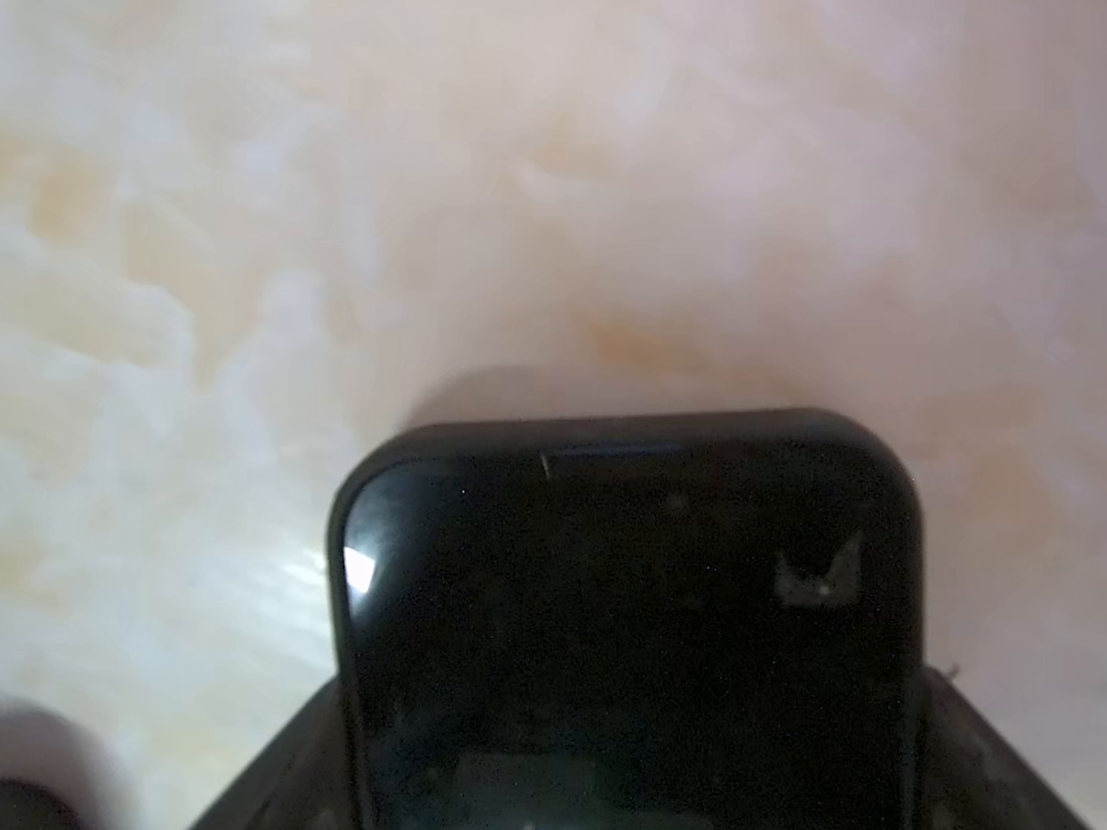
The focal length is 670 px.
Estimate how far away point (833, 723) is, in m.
0.080
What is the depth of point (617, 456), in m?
0.080
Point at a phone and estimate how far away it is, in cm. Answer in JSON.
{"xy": [631, 598], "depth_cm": 8.0}
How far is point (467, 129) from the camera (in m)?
0.087
